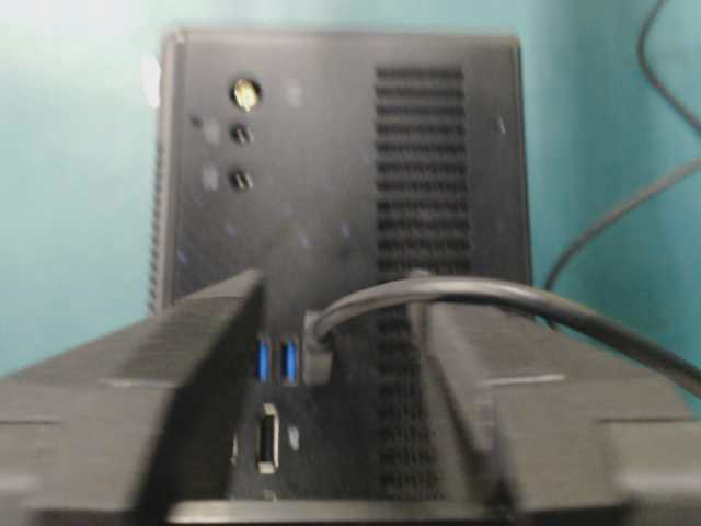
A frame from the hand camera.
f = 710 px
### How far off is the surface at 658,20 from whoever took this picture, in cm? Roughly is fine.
By my estimate, the surface at 658,20 is 46 cm from the camera.

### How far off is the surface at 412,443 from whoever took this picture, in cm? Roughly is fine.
By my estimate, the surface at 412,443 is 21 cm from the camera.

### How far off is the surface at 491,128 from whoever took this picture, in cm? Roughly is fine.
By my estimate, the surface at 491,128 is 24 cm from the camera.

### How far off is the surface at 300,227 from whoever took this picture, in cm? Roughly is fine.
By my estimate, the surface at 300,227 is 23 cm from the camera.

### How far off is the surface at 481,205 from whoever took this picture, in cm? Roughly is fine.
By my estimate, the surface at 481,205 is 23 cm from the camera.

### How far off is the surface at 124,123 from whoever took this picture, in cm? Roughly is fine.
By my estimate, the surface at 124,123 is 44 cm from the camera.

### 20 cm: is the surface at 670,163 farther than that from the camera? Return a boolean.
true

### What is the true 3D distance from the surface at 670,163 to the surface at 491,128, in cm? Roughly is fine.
The distance separating the surface at 670,163 and the surface at 491,128 is roughly 26 cm.

